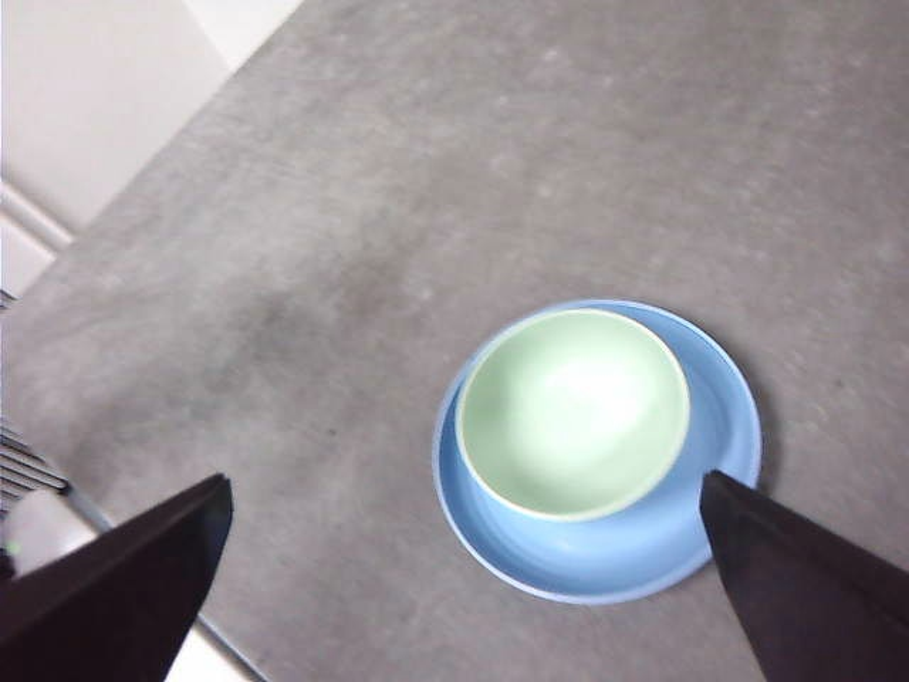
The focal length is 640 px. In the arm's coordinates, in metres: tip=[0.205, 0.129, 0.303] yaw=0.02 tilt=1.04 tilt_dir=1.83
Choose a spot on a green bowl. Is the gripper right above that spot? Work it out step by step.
Green bowl: at (573, 411)
Where the gripper would land: below the picture
Gap right in the picture ≈ -0.029 m
Gap up in the picture ≈ 0.168 m
Picture right, in the arm's axes = (cos(yaw), sin(yaw)) = (cos(0.02), sin(0.02)) = (1.000, 0.020)
Picture up, in the arm's axes = (-sin(yaw), cos(yaw)) = (-0.020, 1.000)
Move = gap right × picture right + gap up × picture up = -0.029 × (1.000, 0.020) + 0.168 × (-0.020, 1.000) = (-0.032, 0.167) m
Target = tip + move = (0.205, 0.129) + (-0.032, 0.167) = (0.173, 0.296) m
Distance to move = √((-0.032)² + 0.167²) = 0.170 m
Lined up (within 0.02 m)? 0.170 ≥ 0.02, so no
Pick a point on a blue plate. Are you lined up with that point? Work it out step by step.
Blue plate: at (627, 554)
Where the gripper would land: below the picture
Gap right in the picture ≈ -0.007 m
Gap up in the picture ≈ 0.070 m
Picture right, in the arm's axes = (cos(yaw), sin(yaw)) = (cos(0.02), sin(0.02)) = (1.000, 0.020)
Picture up, in the arm's axes = (-sin(yaw), cos(yaw)) = (-0.020, 1.000)
Move = gap right × picture right + gap up × picture up = -0.007 × (1.000, 0.020) + 0.070 × (-0.020, 1.000) = (-0.008, 0.070) m
Target = tip + move = (0.205, 0.129) + (-0.008, 0.070) = (0.197, 0.199) m
Distance to move = √((-0.008)² + 0.070²) = 0.070 m
Lined up (within 0.02 m)? 0.070 ≥ 0.02, so no
